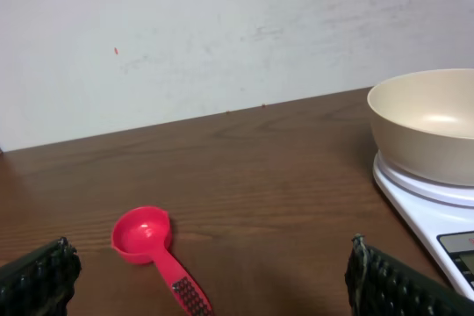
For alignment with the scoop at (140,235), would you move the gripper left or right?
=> Left.
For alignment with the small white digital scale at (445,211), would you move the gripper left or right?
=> Right.
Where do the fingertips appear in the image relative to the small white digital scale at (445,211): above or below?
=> Below.
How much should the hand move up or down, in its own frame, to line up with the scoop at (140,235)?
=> 15.3cm down.
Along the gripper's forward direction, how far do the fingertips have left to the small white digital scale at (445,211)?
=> About 14.1cm.
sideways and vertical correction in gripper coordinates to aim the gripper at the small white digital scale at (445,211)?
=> 21.2cm to the right, 8.6cm down.
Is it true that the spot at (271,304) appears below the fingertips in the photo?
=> Yes.
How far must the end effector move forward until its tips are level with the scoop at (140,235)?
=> About 18.5cm.
